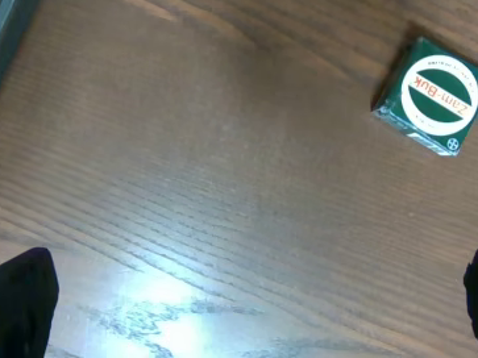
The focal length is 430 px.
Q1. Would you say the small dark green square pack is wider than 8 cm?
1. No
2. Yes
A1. 1. No

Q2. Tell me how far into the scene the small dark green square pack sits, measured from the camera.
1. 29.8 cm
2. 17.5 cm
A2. 1. 29.8 cm

